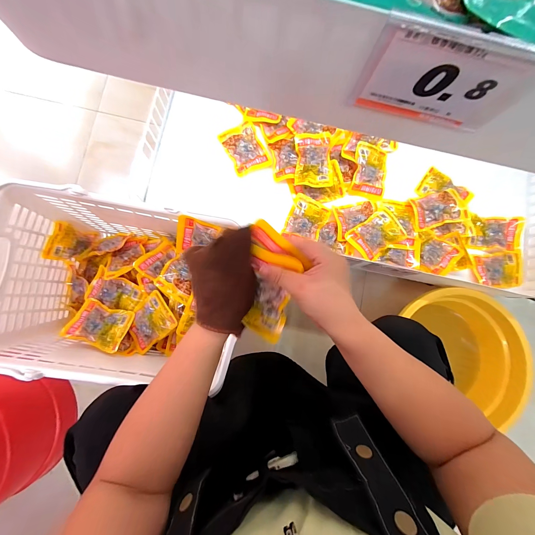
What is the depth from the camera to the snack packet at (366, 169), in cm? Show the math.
Edge pixels: (373, 145), (365, 196)
Physical span across the view ≈ 12.0 cm
Span in pixels = √((373 - 365)² + (196 - 145)²) = 52 px
Focal length ≈ 250 px
Depth = focal length · physical span / span in pixels = 250 · 12.0 / 52 = 57.7 cm
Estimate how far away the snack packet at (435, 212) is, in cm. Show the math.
Edge pixels: (415, 218), (467, 204)
Physical span across the view ≈ 12.2 cm
Span in pixels = √((467 - 415)² + (218 - 204)²) = 54 px
Depth = focal length · physical span / span in pixels = 250 · 12.2 / 54 = 56.5 cm
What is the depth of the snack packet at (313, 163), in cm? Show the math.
Edge pixels: (314, 133), (314, 188)
Physical span across the view ≈ 12.2 cm
Span in pixels = 188 - 133 = 55 px
Depth = focal length · physical span / span in pixels = 250 · 12.2 / 55 = 55.5 cm
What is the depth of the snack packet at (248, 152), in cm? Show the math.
Edge pixels: (234, 126), (255, 171)
Physical span across the view ≈ 11.1 cm
Span in pixels = √((255 - 234)² + (171 - 126)²) = 50 px
Depth = focal length · physical span / span in pixels = 250 · 11.1 / 50 = 55.5 cm
